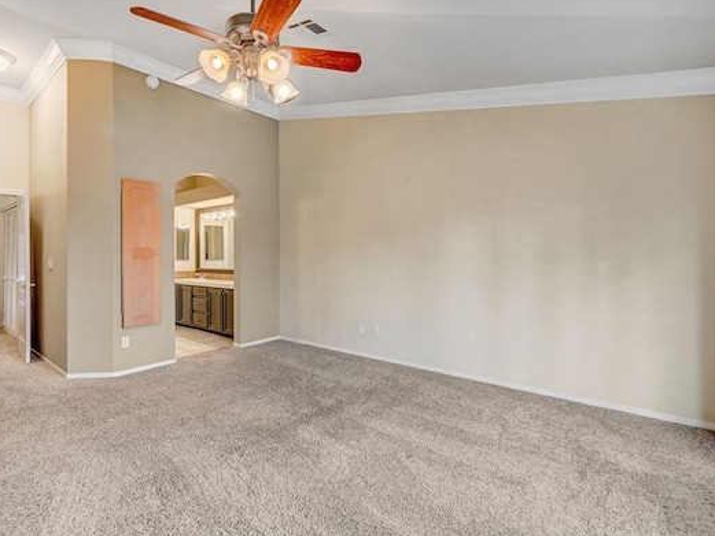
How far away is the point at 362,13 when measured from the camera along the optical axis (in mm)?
2980

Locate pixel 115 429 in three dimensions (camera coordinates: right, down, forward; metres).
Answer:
(-1.74, 1.16, 2.86)

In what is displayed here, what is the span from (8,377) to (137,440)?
236 cm

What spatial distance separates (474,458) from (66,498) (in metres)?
2.34

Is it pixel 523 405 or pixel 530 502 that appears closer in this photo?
pixel 530 502

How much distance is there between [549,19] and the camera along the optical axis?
2.96 metres

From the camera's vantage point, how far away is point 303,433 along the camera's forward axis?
2.92 metres

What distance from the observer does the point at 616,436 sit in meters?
3.13

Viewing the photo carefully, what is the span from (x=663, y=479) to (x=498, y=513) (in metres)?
1.17

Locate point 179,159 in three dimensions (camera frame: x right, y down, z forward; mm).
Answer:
(-2005, -1218, 4442)

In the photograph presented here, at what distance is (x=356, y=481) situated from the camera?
7.70ft

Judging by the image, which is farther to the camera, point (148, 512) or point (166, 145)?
point (166, 145)

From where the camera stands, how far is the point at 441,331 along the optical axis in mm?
4532

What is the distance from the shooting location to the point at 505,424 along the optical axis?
3.25m

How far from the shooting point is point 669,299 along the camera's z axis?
3522 millimetres

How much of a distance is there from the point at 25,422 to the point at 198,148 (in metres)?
3.13

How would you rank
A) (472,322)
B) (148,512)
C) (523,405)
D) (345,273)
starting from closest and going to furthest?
(148,512) < (523,405) < (472,322) < (345,273)

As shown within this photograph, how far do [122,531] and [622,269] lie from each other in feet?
13.1

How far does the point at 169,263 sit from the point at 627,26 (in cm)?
455

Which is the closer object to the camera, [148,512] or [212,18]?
[148,512]

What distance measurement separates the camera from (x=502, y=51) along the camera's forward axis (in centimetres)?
344

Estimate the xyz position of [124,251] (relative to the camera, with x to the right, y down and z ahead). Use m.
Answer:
(-2.35, -0.17, 3.98)

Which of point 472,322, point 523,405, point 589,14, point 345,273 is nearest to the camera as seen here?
point 589,14
